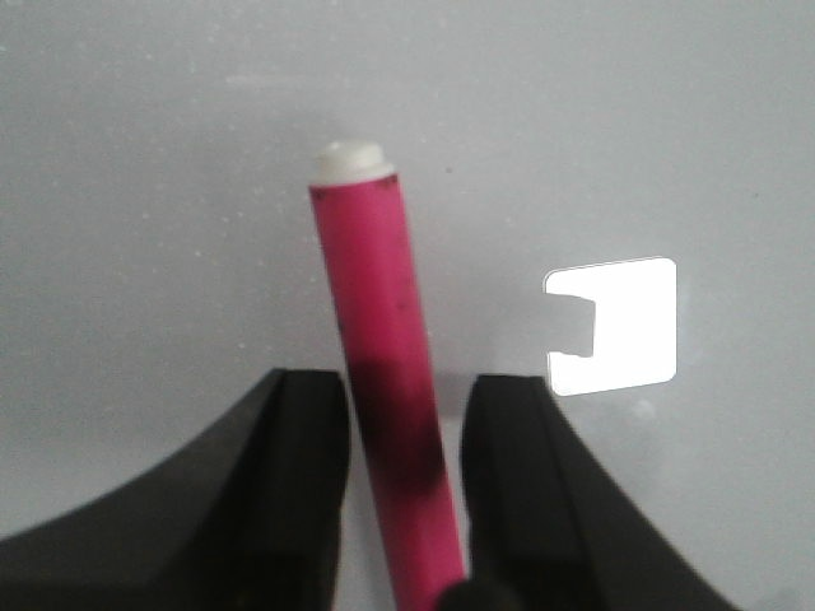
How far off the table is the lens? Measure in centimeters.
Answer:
13
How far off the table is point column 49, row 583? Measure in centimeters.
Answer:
8
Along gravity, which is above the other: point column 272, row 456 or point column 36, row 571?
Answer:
point column 36, row 571
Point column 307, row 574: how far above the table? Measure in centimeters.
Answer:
7
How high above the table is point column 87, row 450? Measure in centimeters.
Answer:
0
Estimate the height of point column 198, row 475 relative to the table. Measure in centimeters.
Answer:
6
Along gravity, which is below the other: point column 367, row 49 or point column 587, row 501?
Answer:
point column 367, row 49
